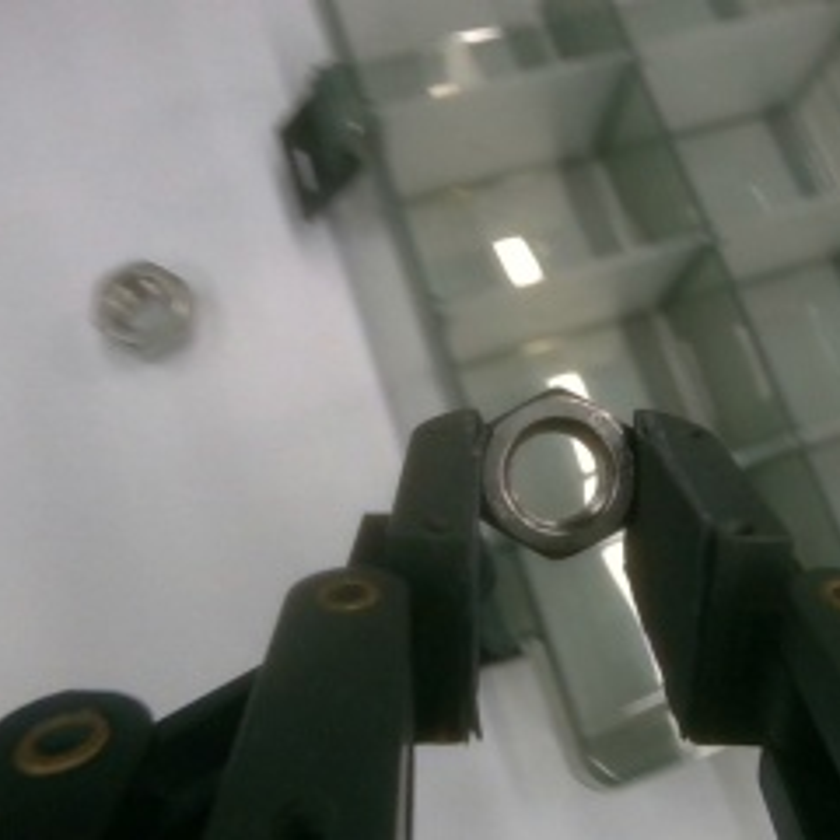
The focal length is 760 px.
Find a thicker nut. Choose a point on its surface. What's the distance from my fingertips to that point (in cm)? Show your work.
Where the fingertips would meet: pixel (545, 464), depth ≈ 11.2 cm
Thicker nut: pixel (554, 411), depth ≈ 8.8 cm
Ahead = object depth − fingertip depth = 8.8 − 11.2 = -2.4 cm
Right of the fingertips ≈ -0.1 cm
Down from the fingertips ≈ -0.8 cm
Distance = √(ahead² + right² + down²) = √((-2.4)² + (-0.1)² + (-0.8)²) = 2.5 cm
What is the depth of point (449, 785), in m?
0.17
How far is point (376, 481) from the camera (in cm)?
18.8
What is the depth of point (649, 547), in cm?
8.5
